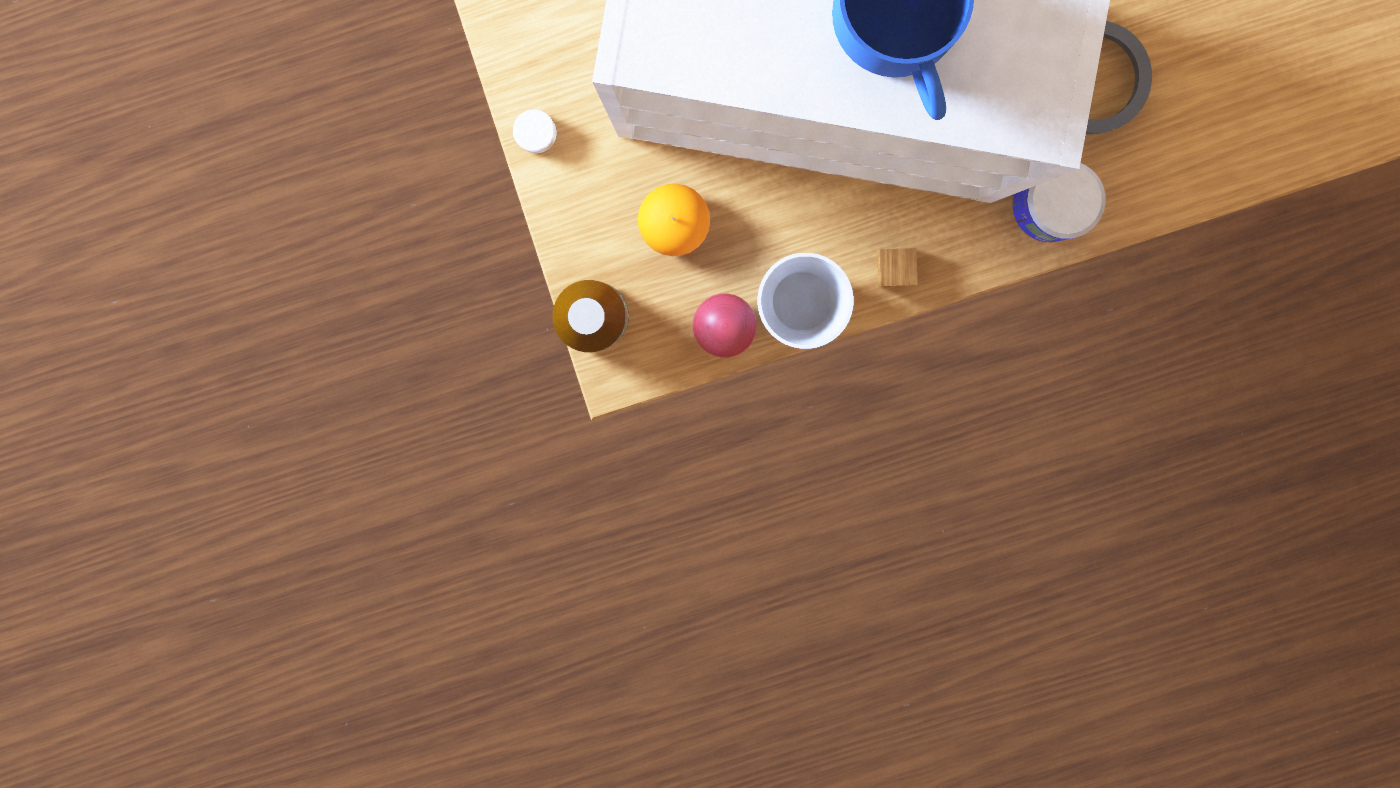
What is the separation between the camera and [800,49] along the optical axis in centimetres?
186.3

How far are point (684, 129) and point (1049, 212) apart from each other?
324 mm

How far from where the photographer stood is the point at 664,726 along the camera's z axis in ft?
10.727

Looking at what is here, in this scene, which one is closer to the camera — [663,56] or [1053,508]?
[663,56]

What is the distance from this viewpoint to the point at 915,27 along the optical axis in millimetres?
1858

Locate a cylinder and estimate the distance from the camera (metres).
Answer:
(534, 131), 2.407 metres

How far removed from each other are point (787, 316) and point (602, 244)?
0.176 m

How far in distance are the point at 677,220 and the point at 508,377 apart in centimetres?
90.9

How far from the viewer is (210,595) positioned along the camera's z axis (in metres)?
3.266

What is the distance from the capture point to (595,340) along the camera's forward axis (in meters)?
2.310

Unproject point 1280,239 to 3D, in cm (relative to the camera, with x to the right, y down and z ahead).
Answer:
(68.7, -18.3, 325.2)

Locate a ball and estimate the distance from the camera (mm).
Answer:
(724,325), 2387 mm

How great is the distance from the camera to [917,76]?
1835 mm

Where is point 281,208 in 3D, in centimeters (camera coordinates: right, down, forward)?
(-49.5, -22.0, 325.2)

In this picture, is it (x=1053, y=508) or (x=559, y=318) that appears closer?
(x=559, y=318)

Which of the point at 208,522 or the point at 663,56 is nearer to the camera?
the point at 663,56

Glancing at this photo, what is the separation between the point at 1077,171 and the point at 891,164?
0.180 m

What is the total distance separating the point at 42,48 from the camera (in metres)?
3.247

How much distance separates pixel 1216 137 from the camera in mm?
2439
